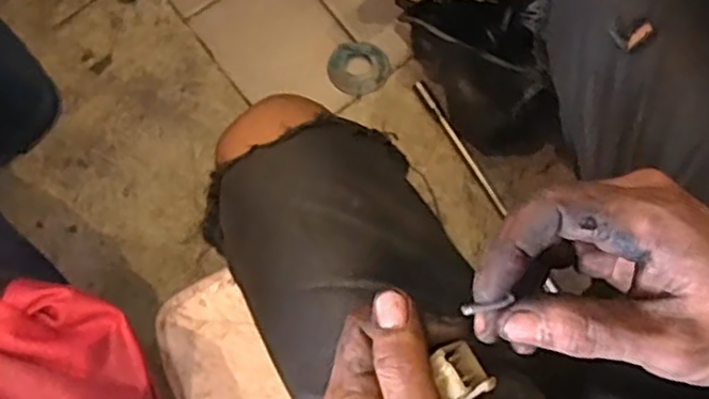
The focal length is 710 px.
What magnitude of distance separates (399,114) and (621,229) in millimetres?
589

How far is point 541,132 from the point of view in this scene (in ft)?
2.421

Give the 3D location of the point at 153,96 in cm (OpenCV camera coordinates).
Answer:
(-23.9, -12.3, 85.9)

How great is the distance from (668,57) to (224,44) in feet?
1.780

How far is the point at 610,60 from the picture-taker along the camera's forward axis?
1.647ft

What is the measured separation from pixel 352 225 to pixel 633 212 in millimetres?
273

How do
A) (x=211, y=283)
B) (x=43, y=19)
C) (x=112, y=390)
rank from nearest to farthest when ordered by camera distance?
(x=112, y=390) < (x=211, y=283) < (x=43, y=19)

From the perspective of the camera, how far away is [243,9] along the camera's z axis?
34.90 inches

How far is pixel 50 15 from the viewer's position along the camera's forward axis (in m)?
0.896

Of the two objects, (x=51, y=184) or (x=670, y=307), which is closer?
(x=670, y=307)

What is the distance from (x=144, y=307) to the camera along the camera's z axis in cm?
80.1

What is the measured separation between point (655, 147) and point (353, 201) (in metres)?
0.212

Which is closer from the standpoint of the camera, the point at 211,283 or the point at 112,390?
the point at 112,390

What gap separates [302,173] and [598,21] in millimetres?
244

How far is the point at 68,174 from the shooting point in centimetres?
84.3

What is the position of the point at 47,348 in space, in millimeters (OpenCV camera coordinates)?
(-197, 95, 476)

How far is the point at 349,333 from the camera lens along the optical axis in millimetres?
303

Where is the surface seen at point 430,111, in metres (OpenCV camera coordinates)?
(0.089, -0.102, 0.822)

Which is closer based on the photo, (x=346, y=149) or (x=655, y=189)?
(x=655, y=189)

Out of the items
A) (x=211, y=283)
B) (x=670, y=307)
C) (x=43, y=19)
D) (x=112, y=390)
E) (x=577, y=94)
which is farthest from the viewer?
(x=43, y=19)

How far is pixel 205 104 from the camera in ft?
2.802

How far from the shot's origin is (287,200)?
51.8 centimetres

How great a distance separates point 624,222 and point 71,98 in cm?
76.1
